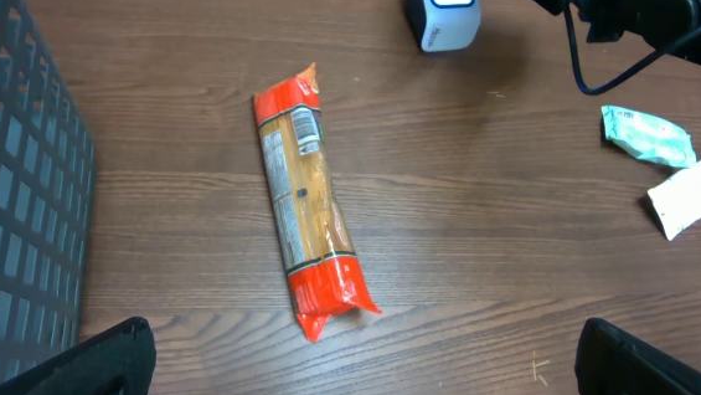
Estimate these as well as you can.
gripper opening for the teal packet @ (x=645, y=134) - 6.9 cm
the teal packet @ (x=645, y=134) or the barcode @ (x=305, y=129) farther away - The teal packet
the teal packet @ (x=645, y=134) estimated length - 12.9 cm
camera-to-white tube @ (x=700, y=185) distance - 55.6 cm
